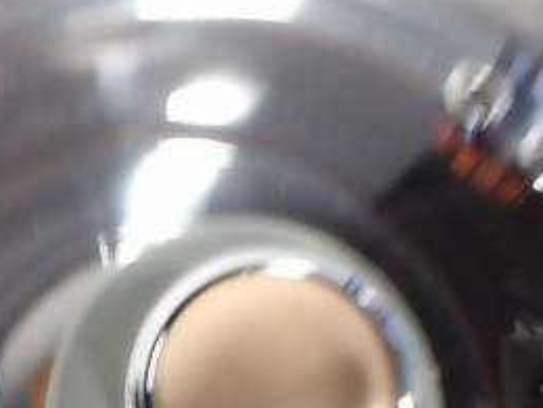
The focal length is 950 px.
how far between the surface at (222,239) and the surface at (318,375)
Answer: Somewhere around 32 millimeters.
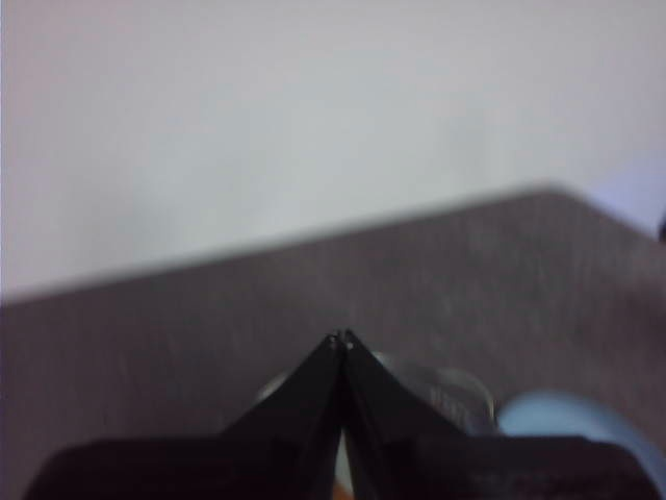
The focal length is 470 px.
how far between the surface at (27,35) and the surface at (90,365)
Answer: Somewhere around 413 millimeters.
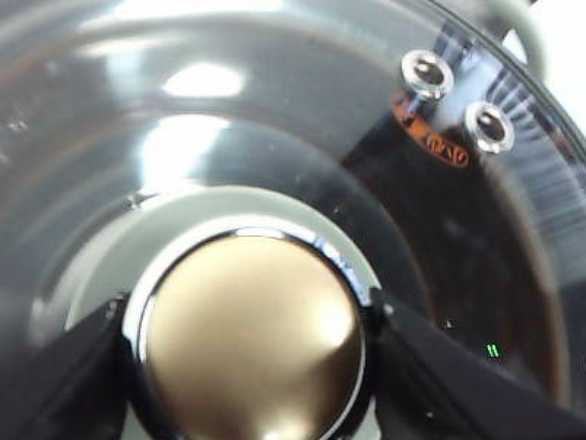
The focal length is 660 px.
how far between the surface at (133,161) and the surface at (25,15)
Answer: Somewhere around 45 millimeters.
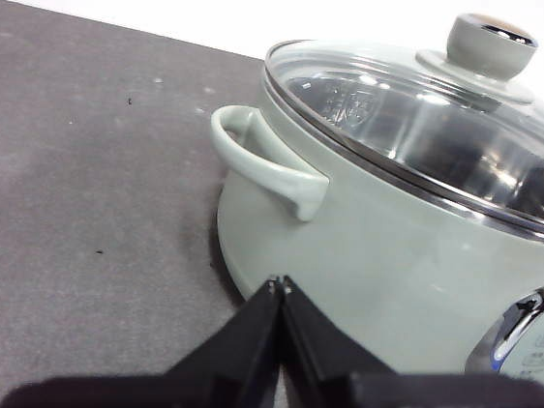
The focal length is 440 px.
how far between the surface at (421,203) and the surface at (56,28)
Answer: Somewhere around 604 millimeters.
